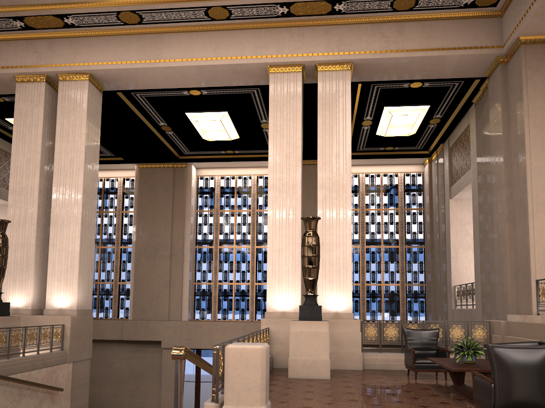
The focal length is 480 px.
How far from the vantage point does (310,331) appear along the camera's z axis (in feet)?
26.0

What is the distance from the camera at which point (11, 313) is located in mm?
10172

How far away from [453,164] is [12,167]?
11.7 metres

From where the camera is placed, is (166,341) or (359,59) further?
(166,341)

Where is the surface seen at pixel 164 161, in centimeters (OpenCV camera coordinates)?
(-386, -149, 1754)

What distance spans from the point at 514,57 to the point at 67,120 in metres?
9.44

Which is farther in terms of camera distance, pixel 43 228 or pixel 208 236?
pixel 208 236

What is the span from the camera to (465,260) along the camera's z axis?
554 inches

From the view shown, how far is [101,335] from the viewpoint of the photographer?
1638cm

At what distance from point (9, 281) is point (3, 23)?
5595 millimetres

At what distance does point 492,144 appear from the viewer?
10.5 meters

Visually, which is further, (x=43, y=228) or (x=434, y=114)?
(x=434, y=114)

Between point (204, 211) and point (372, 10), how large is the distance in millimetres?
9761

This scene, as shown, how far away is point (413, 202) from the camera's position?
677 inches

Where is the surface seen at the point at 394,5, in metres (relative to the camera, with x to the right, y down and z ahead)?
(2.45, -3.94, 10.19)

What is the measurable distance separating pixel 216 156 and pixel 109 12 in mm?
7333

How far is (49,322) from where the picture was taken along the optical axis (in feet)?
32.1

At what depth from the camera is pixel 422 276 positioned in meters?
16.6

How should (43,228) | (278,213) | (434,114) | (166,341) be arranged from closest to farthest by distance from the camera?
(278,213)
(43,228)
(434,114)
(166,341)

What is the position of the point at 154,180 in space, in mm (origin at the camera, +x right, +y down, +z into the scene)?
(-4254, -822, 17648)

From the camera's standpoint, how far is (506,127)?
32.7 feet

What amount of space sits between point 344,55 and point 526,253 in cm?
535

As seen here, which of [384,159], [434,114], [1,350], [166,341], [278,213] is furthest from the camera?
[384,159]
